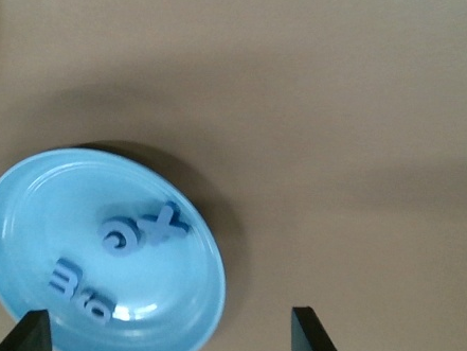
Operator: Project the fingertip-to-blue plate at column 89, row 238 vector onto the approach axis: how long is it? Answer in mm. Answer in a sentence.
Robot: The axial distance from the jaws to the blue plate at column 89, row 238 is 145 millimetres.
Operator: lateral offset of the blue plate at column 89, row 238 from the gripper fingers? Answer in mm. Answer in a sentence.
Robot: The left-right offset of the blue plate at column 89, row 238 with respect to the end effector is 70 millimetres to the left.
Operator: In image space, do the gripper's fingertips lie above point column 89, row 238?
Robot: No.
